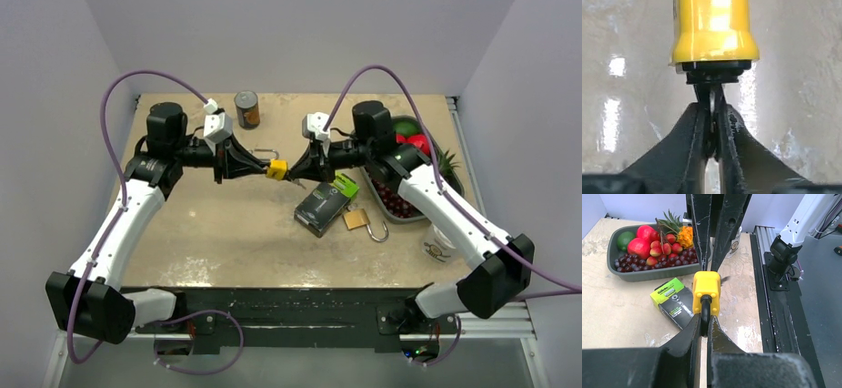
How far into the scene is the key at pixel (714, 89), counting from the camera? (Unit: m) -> 0.134
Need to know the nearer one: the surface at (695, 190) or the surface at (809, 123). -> surface at (695, 190)
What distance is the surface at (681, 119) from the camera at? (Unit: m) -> 0.125
